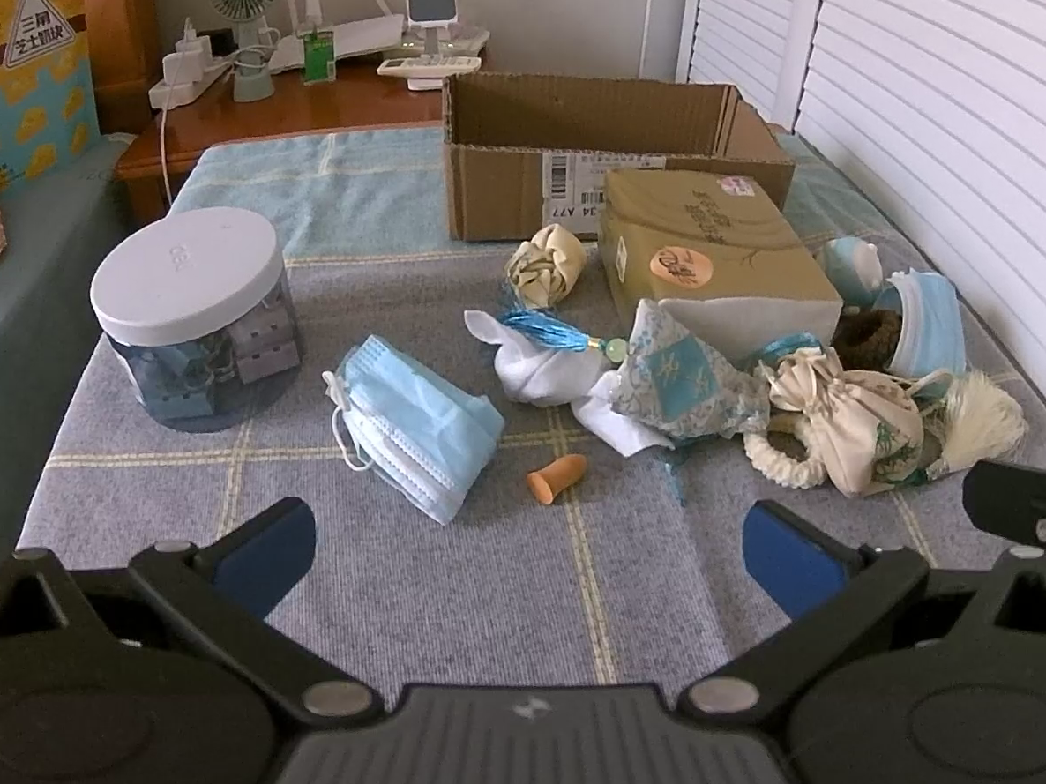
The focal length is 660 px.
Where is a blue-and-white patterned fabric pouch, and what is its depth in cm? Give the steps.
Position in the image: (680, 384)
Endpoints: (667, 438), (715, 348)
Apparent span = √((715 - 667)² + (438 - 348)²) = 102 px
True span ≈ 4.5 cm
Distance = focal length · true span / apparent span = 660 · 4.5 / 102 = 29.1 cm
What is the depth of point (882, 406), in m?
0.263
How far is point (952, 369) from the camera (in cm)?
30.5
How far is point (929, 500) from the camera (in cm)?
27.0
